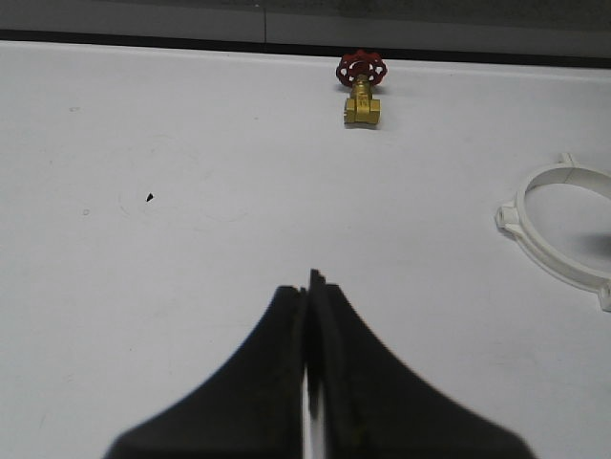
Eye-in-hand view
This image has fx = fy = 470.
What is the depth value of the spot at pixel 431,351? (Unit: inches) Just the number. 12.9
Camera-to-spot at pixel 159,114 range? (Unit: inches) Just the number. 18.9
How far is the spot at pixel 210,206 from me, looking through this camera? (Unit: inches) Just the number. 16.0
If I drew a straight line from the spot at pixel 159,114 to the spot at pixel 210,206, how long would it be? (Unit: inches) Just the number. 5.4
